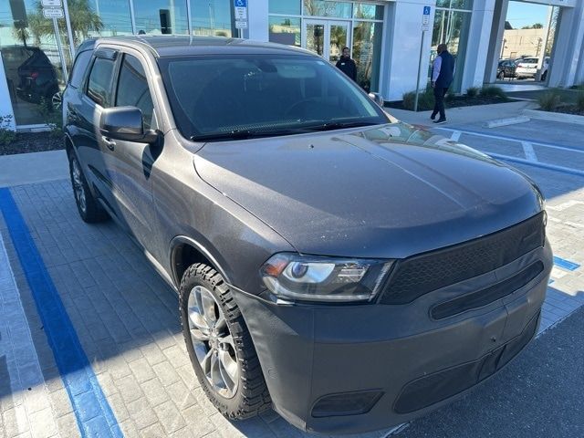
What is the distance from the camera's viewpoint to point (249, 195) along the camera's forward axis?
2.08m

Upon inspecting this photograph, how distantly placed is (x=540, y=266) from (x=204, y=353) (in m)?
1.87

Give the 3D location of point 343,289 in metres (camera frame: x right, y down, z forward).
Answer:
(0.20, 0.28, 1.79)

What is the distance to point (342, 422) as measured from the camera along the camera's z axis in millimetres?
1873

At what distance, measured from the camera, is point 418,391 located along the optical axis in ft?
6.35

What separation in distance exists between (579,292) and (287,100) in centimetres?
291

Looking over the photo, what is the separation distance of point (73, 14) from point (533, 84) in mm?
25964

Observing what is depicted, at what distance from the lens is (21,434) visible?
238 cm

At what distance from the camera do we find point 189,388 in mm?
2715

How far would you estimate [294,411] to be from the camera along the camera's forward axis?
1898mm

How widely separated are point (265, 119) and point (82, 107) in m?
2.31

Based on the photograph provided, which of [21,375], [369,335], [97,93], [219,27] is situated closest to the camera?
[369,335]

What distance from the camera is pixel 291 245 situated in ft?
5.92

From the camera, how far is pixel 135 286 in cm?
382

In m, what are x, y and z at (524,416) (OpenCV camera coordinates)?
(1.29, 1.10, 2.50)

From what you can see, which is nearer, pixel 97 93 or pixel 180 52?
pixel 180 52

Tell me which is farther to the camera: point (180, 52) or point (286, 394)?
point (180, 52)

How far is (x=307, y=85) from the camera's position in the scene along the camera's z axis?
3.45 metres

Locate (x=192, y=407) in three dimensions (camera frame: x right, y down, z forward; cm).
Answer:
(-57, 107, 256)

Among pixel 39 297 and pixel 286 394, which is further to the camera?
pixel 39 297

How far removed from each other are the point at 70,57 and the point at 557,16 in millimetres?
25397

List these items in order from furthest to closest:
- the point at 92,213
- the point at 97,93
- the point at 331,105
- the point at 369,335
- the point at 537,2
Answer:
the point at 537,2 → the point at 92,213 → the point at 97,93 → the point at 331,105 → the point at 369,335

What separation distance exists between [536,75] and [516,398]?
36.6 meters
